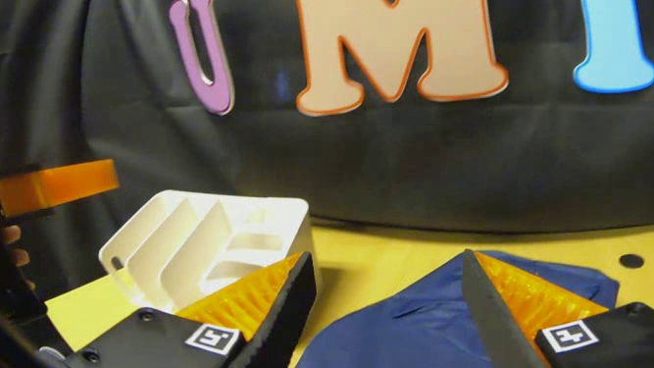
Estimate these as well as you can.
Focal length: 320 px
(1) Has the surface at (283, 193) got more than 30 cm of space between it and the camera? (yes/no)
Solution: Yes.
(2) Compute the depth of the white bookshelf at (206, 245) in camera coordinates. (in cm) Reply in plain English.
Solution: Depth: 51.3 cm.
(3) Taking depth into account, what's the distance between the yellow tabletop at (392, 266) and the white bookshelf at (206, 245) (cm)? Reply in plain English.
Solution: Straight line: 34.0 cm.
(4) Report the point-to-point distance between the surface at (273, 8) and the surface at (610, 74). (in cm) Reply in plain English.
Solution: That's roughly 60.6 cm.
